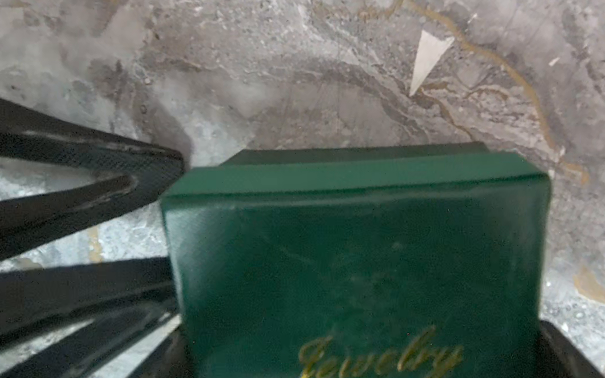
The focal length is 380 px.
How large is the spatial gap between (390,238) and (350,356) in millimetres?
29

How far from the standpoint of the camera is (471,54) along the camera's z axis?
10.7 cm

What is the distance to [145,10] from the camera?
12.9 centimetres

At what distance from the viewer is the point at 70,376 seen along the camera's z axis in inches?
4.15

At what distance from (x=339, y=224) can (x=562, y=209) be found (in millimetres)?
83

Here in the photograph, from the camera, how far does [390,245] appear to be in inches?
3.29

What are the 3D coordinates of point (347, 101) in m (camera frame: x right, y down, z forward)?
(0.015, -0.027, 0.122)

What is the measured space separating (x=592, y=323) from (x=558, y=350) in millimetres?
66

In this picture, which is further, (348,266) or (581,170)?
(581,170)

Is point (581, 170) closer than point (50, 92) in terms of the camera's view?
Yes

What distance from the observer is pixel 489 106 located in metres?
0.111

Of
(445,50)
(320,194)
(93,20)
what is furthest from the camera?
(93,20)

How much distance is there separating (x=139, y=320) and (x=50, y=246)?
0.082 metres

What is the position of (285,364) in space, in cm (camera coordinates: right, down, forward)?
(-0.3, 3.6, 9.6)

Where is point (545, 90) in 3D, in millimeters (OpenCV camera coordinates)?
(74, -28, 105)

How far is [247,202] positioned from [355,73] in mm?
57

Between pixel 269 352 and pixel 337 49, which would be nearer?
pixel 269 352

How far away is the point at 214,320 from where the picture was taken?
9.3cm

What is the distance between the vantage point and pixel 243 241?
87 mm

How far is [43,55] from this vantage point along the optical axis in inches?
5.67

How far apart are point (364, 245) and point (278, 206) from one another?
0.79 inches

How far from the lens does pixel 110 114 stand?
14.5cm

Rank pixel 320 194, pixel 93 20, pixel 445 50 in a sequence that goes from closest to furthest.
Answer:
1. pixel 320 194
2. pixel 445 50
3. pixel 93 20
